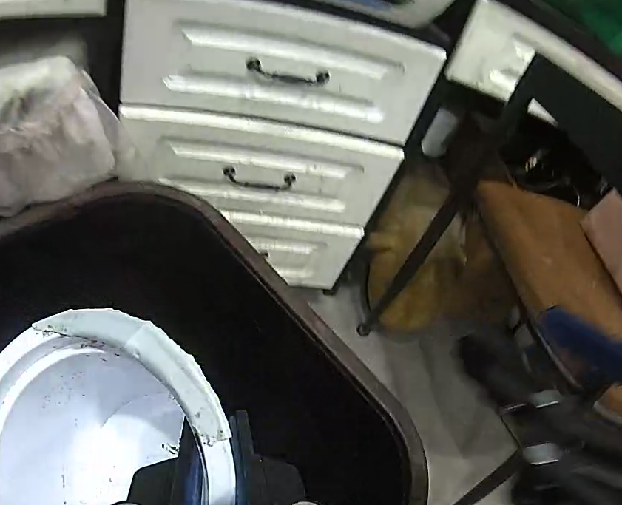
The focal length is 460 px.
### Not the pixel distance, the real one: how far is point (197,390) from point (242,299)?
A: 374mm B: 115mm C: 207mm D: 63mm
C

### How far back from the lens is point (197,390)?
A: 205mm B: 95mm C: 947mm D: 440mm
B

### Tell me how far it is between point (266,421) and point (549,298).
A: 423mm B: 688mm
A

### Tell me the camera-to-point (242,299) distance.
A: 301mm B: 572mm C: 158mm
A

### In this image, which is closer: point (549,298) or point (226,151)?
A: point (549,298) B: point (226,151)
A

